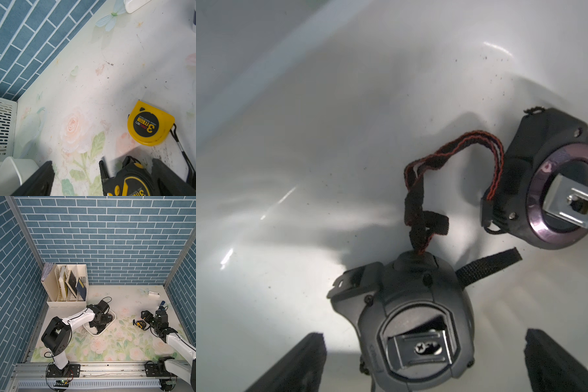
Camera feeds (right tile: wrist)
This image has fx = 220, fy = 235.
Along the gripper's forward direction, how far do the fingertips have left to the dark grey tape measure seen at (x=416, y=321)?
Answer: 1.1 centimeters
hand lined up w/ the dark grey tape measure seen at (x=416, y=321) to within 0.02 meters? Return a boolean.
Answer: true
